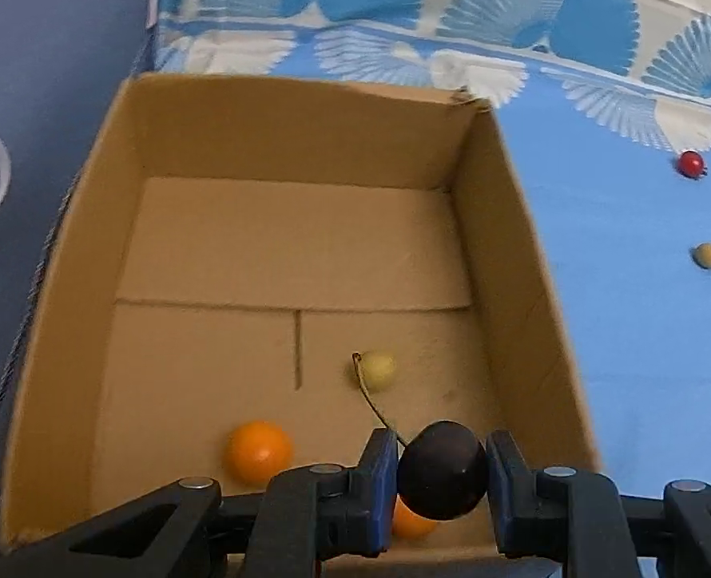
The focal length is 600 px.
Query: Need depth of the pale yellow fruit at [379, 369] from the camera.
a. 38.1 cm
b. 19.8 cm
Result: a.
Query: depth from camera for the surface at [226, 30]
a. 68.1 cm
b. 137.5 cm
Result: a.
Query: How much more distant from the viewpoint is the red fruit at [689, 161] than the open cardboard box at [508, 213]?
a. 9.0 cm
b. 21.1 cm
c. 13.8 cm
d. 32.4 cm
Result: b.
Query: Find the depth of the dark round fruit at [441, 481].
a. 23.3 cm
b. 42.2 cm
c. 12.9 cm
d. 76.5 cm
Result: c.
